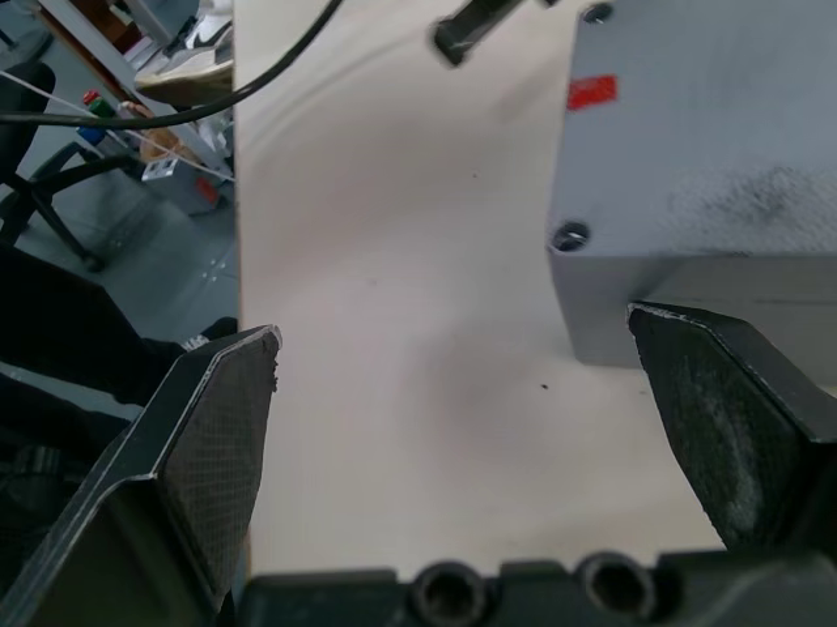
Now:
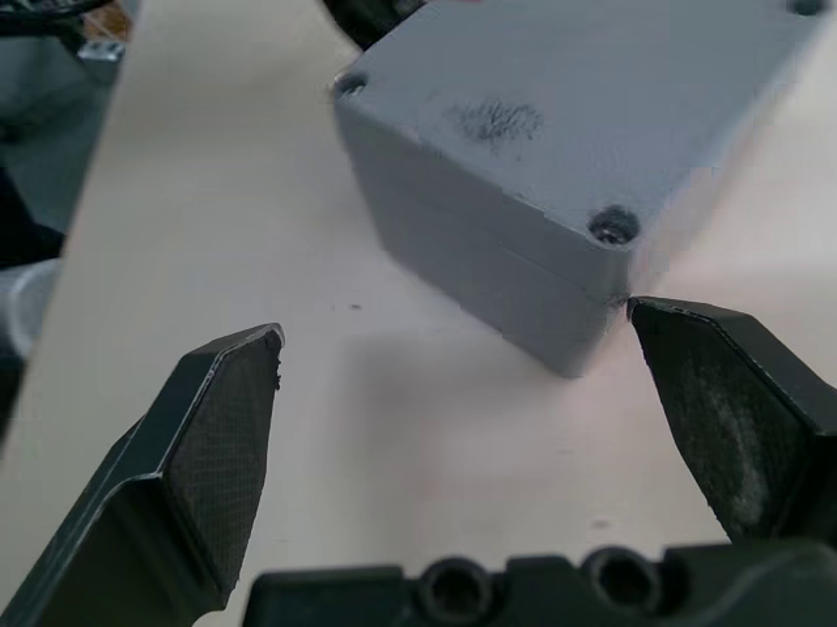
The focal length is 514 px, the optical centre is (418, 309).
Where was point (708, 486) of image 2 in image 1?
on the gripper
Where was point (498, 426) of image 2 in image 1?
hidden
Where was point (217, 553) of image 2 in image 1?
on the gripper
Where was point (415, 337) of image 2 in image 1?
[618, 409]
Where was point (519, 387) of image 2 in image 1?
hidden
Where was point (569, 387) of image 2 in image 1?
hidden
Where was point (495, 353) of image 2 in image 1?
hidden
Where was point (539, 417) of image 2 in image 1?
hidden
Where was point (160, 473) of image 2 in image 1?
on the gripper
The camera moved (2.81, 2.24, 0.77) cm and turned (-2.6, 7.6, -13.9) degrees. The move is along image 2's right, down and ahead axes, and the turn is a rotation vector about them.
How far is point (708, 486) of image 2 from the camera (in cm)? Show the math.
Match in image 1: it moves with the camera, so can't triangulate
Depth ~ 7.9 cm
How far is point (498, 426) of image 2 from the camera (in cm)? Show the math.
Match in image 1: hidden, so can't triangulate
Depth ~ 11.9 cm
